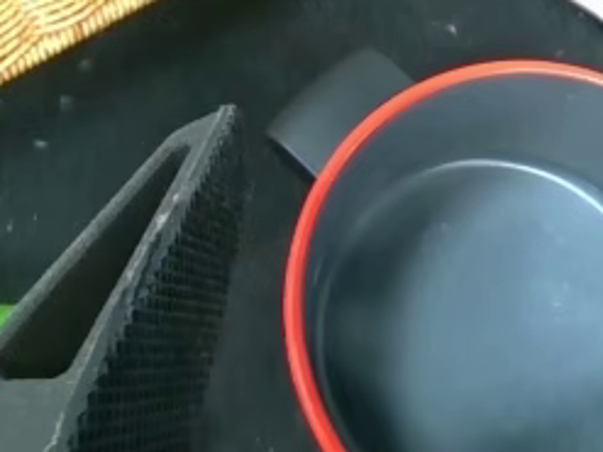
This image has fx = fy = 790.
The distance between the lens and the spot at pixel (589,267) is 28.3 cm.
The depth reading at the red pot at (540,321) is 27.8 cm.
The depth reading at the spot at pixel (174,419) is 9.9 cm.
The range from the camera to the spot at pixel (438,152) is 28.5 cm.
